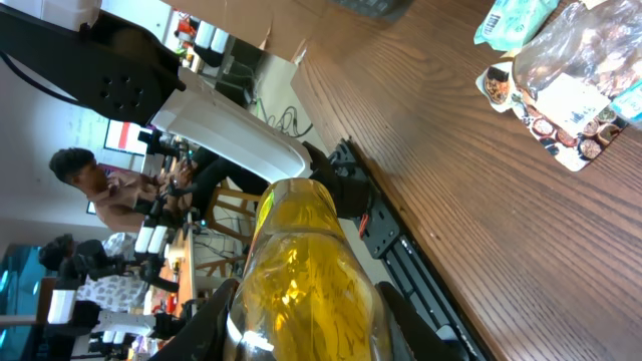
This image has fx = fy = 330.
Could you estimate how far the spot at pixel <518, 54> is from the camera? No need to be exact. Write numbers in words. Fourteen inches.
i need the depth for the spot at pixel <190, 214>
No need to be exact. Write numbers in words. Sixty-seven inches.
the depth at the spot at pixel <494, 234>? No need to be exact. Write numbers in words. Fifteen inches.
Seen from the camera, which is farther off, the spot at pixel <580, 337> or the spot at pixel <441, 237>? The spot at pixel <441, 237>.
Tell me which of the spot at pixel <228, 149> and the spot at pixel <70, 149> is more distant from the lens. The spot at pixel <70, 149>.
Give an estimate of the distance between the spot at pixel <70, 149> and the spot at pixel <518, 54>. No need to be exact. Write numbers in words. Seventy-one inches.
